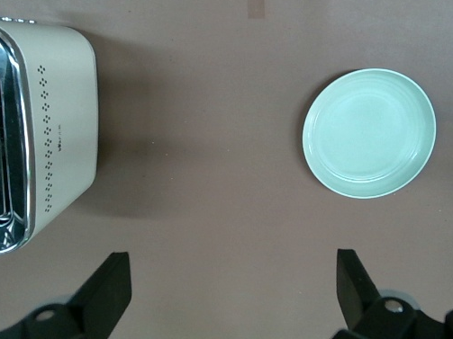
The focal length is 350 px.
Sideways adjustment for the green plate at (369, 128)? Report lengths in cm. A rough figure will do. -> right: 18
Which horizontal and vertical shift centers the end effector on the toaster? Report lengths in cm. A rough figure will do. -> left: 21, up: 10
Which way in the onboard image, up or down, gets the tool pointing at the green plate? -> up
